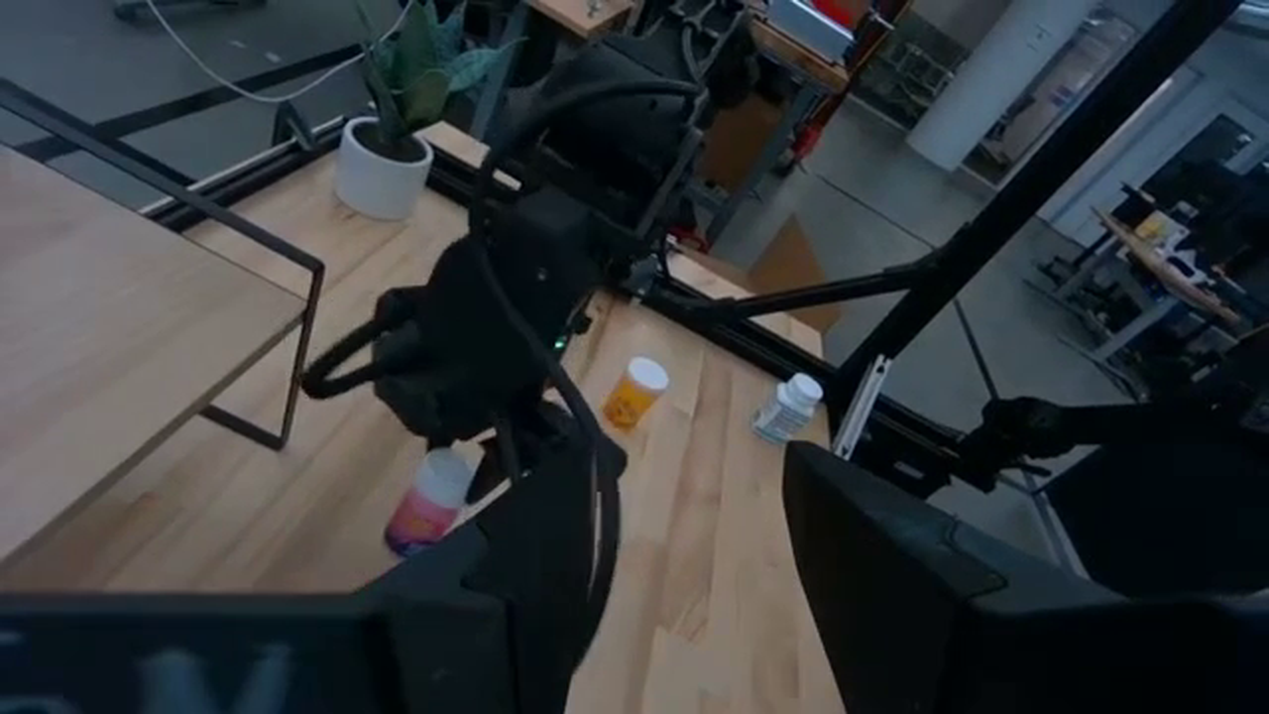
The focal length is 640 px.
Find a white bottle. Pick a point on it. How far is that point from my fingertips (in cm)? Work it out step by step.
Where the fingertips would meet: at (698, 475), depth ≈ 11.0 cm
White bottle: at (782, 417), depth ≈ 75.4 cm
Ahead = object depth − fingertip depth = 75.4 − 11.0 = 64.4 cm
Right of the fingertips ≈ 15.8 cm
Down from the fingertips ≈ 4.4 cm
Distance = √(ahead² + right² + down²) = √(64.4² + 15.8² + 4.4²) = 66.5 cm
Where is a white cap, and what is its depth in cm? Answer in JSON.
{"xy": [649, 375], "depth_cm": 64.5}
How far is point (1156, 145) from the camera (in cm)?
490.1
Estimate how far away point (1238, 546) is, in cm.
225.0
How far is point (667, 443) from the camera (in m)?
0.69
